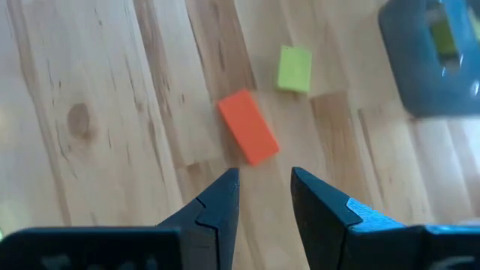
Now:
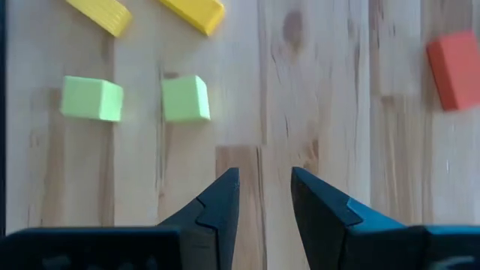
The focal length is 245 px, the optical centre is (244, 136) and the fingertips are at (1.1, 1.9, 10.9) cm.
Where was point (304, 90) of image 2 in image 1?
[106, 180]
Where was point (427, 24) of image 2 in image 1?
[213, 87]
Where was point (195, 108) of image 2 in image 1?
out of view
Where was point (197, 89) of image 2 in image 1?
out of view
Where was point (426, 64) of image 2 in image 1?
[221, 123]
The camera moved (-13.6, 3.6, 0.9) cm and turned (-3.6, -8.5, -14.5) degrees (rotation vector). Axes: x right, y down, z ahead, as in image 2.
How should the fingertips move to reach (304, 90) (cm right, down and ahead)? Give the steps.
In image 1: (106, 180)
Lens distortion: small
Corrected for the turn = (106, 180) rotated by (3.6, 8.5, 14.5) degrees = (147, 133)
Disparity in x = 147 - 304 = -157 px
Pixels from centre = 147 - 244 = -97 px
Depth = (focal length × move right - pixels from centre × move ahead) / disparity = (245 × (-13.6) - (-97) × 0.9) / (-157) = (-3332 - (-87.3)) / (-157) = -3244.7 / (-157) = 20.7 cm
Right of the camera = (x - centre x) × depth / focal length = (304 - 244) × 20.7 / 245 = 5.1 cm
Down from the camera = (y - centre y) × depth / focal length = (90 - 136) × 20.7 / 245 = -3.9 cm
From the fingertips = (right, down, depth) - fingertips = (5.1, -3.9, 20.7) - (1.1, 1.9, 10.9) = (4.0, -5.8, 9.8) cm
If I closed now, would that point be between the fingertips? no
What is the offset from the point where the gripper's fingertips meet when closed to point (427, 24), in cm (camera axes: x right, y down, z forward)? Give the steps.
In image 1: (213, 87)
Lens distortion: small
Corrected for the turn = (213, 87) rotated by (3.6, 8.5, 14.5) degrees = (264, 69)
Disparity in x = 264 - 427 = -163 px
Pixels from centre = 264 - 244 = 20 px
Depth = (focal length × move right - pixels from centre × move ahead) / disparity = (245 × (-13.6) - 20 × 0.9) / (-163) = (-3332 - 18) / (-163) = -3350 / (-163) = 20.6 cm
Right of the camera ≈ 15.6 cm
Down from the camera ≈ -9.6 cm
From the fingertips = (right, down, depth) - fingertips = (15.6, -9.6, 20.6) - (1.1, 1.9, 10.9) = (14.5, -11.5, 9.7) cm
If I closed now, would that point be between the fingertips? no
